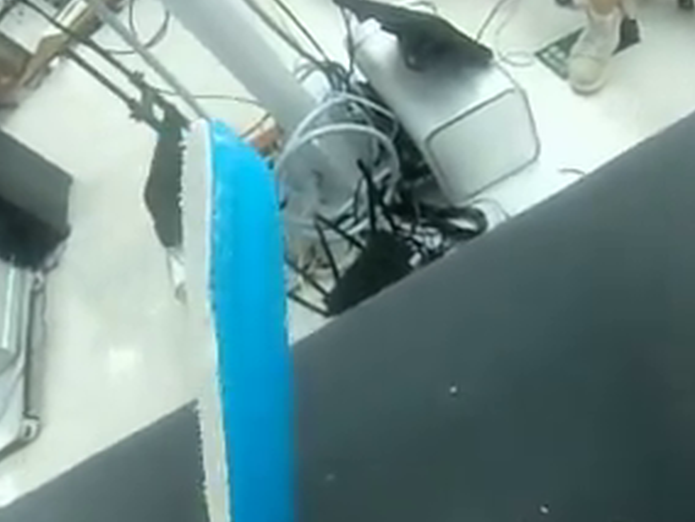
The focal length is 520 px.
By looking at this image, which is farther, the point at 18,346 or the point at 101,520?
the point at 18,346

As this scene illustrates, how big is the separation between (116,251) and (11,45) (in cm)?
260.5

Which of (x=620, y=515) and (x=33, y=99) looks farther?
(x=33, y=99)

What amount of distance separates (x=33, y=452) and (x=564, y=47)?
2.06 metres

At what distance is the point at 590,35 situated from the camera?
1.16 meters

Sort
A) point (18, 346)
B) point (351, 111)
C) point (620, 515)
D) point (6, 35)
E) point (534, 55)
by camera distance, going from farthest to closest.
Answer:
point (6, 35)
point (18, 346)
point (534, 55)
point (351, 111)
point (620, 515)

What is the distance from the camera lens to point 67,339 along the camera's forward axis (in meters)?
1.59

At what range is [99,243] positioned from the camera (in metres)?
1.75

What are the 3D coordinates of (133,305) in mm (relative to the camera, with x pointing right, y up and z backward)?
(-656, -126, -1494)

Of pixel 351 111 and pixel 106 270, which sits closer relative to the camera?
pixel 351 111

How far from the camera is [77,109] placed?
8.172 feet

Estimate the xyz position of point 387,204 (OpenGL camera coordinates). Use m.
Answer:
(0.084, 0.115, -1.055)

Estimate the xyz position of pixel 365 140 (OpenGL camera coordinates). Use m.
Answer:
(0.040, 0.232, -0.984)

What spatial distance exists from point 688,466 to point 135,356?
1.44 meters

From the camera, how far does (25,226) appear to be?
1779mm

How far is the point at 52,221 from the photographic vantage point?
185.2 centimetres

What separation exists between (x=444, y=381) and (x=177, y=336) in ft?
4.01

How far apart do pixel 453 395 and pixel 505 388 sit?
24 millimetres

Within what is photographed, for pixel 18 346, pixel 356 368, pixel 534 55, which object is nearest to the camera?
pixel 356 368

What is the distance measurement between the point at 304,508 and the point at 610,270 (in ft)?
0.59

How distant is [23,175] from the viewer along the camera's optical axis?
179.8 cm

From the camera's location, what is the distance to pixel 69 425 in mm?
1385

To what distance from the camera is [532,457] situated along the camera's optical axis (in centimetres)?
19.4
